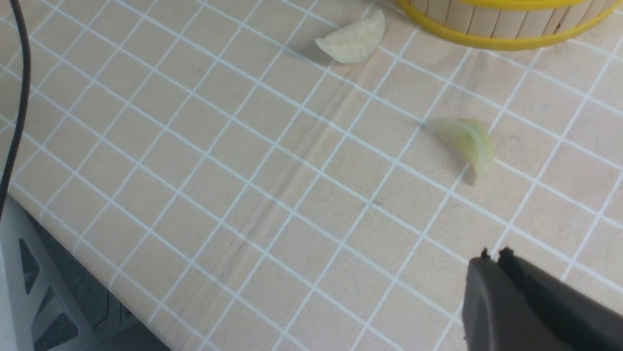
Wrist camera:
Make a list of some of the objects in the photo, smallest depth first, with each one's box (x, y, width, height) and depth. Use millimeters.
1. green vegetable wedge: [428, 118, 66, 60]; 324 mm
2. white vegetable slice: [315, 9, 70, 55]; 372 mm

